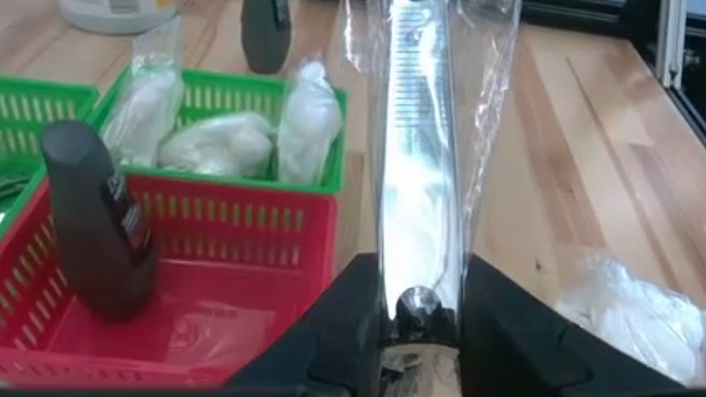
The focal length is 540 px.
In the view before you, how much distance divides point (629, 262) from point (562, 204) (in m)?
0.063

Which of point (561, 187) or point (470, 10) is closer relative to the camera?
point (470, 10)

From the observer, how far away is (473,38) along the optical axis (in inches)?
4.32

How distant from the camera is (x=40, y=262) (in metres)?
0.271

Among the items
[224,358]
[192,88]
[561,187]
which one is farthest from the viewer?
[561,187]

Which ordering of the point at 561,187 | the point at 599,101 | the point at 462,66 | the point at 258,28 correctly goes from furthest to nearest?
the point at 599,101
the point at 258,28
the point at 561,187
the point at 462,66

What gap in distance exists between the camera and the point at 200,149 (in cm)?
34.0

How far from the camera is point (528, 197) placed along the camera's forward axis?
1.323ft

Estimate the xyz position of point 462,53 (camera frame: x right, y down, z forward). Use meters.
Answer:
(0.023, -0.030, 0.109)

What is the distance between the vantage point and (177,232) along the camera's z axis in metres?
0.313

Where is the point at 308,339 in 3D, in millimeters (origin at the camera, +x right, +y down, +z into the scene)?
(-6, 18, 69)

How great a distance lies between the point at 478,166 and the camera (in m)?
0.108

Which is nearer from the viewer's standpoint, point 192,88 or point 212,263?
point 212,263

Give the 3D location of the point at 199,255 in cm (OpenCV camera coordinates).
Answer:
(-9.1, 3.4, 32.2)

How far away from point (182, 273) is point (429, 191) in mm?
247

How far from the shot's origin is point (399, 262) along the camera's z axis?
9.5 cm

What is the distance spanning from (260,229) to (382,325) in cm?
22.6

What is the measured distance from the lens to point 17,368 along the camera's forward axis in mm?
220

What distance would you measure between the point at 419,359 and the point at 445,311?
0.034 feet

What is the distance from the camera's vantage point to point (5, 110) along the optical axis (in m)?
0.351

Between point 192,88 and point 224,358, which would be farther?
point 192,88

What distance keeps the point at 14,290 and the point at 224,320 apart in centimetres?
10.0

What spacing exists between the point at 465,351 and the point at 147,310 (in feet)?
0.814
